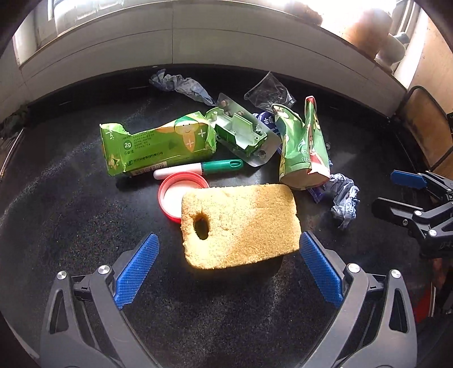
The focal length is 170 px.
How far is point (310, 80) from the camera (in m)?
0.30
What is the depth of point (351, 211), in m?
0.16
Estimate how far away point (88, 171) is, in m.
0.17
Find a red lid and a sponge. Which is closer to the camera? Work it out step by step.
Red lid: pixel (172, 189), depth: about 17.4 cm
Sponge: pixel (254, 224), depth: about 13.5 cm
Compare the depths: 13.5 < 17.4
Closer to the camera: sponge
